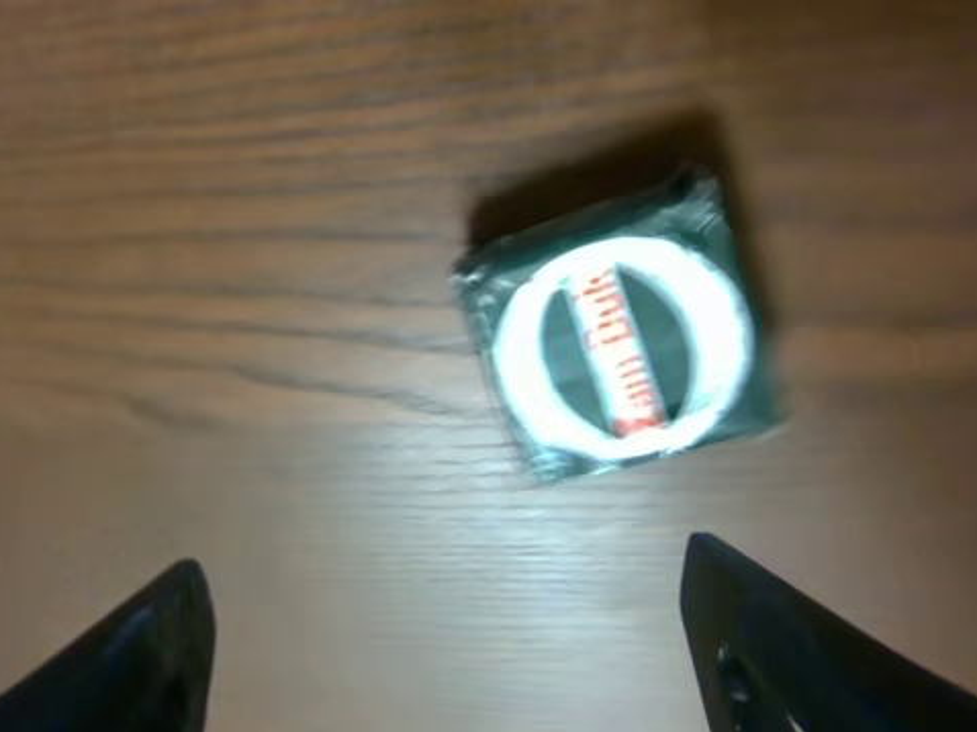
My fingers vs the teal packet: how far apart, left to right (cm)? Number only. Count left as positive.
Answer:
-4.2
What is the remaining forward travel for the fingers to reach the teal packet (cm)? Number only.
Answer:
7.7
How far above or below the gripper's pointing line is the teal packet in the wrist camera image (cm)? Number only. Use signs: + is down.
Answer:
-1.8
